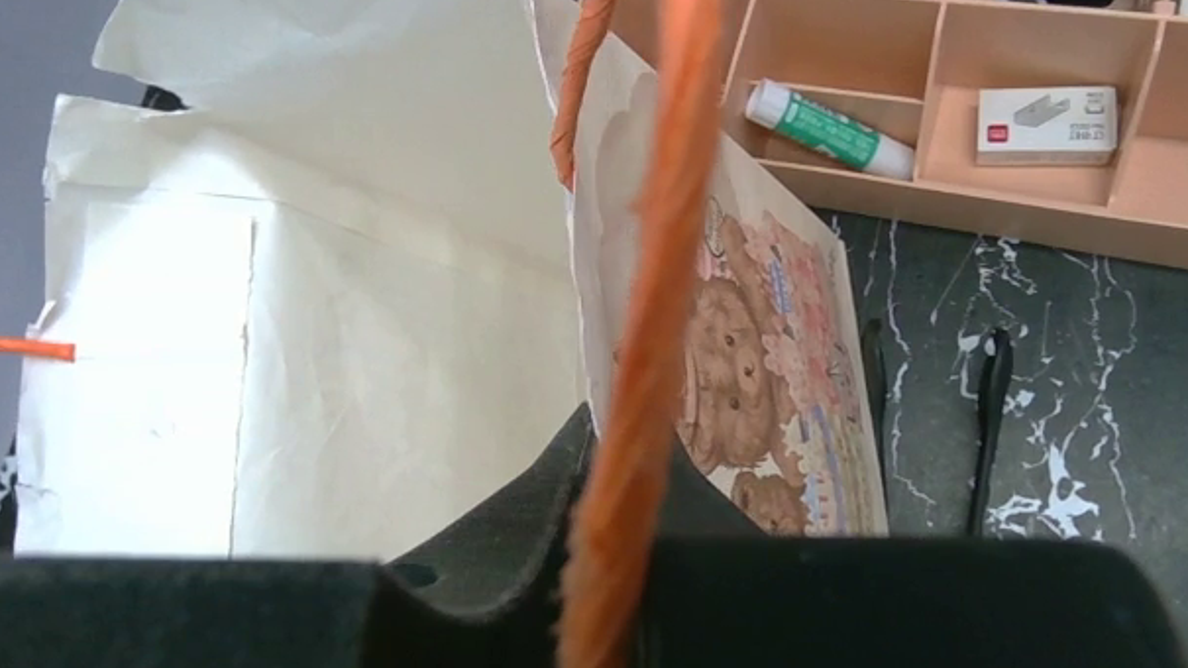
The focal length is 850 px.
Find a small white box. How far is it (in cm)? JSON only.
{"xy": [1047, 124], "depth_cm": 36.3}
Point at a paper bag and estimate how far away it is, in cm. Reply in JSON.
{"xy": [324, 313], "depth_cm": 23.9}
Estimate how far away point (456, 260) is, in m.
0.269
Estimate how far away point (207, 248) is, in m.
0.221
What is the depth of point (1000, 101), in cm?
37.2
